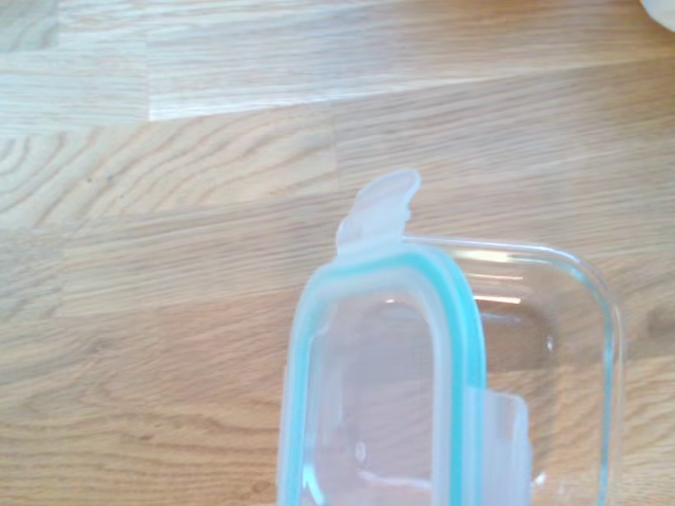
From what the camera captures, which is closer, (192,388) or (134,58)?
(192,388)

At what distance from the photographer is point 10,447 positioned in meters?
0.32

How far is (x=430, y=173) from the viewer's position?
0.33m

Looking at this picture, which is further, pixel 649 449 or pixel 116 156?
pixel 116 156

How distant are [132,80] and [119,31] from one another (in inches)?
1.21

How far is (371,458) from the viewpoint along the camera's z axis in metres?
0.31

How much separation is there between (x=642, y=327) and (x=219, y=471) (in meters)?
0.22

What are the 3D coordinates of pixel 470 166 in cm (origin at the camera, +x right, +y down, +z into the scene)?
(6.5, -4.7, 32.9)

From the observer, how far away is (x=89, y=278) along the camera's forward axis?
1.096 feet

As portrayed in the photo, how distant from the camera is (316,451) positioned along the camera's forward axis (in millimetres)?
318

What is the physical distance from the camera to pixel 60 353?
1.078ft

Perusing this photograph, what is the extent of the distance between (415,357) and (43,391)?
19.0cm

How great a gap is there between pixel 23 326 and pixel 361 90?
217 mm

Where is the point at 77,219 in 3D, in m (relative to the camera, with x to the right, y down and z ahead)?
(-0.143, -0.020, 0.340)

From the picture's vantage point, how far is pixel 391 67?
0.34 m

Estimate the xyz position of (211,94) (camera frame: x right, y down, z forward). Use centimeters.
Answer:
(-7.4, -8.9, 34.6)

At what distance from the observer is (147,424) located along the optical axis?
12.59 inches

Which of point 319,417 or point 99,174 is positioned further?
point 99,174

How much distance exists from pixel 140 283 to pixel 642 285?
9.98 inches

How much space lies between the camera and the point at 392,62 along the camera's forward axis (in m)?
0.34

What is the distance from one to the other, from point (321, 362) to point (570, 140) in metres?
0.17
